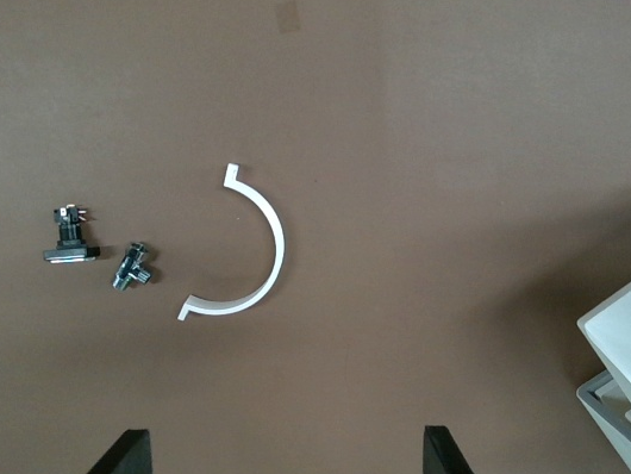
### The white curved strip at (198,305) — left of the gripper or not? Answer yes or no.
Yes

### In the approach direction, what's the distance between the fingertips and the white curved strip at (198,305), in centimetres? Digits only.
38.5

